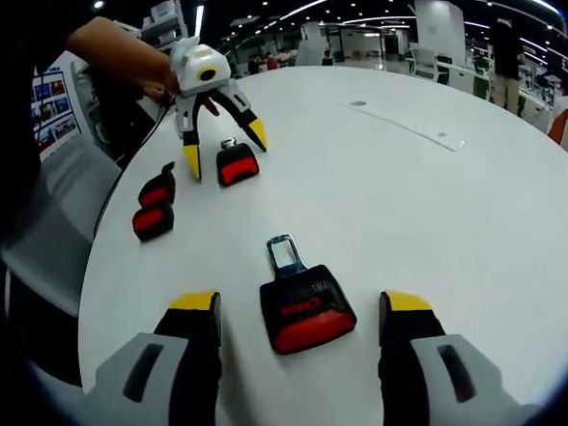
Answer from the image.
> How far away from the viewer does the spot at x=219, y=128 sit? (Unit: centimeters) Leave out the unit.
45.4
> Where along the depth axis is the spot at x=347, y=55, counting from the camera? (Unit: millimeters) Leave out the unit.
4812
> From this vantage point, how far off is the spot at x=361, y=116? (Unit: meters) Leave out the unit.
0.343
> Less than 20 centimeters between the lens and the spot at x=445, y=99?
No.
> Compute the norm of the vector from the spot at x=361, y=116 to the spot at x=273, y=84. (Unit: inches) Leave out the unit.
26.5
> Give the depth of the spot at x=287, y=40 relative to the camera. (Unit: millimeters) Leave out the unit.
4816
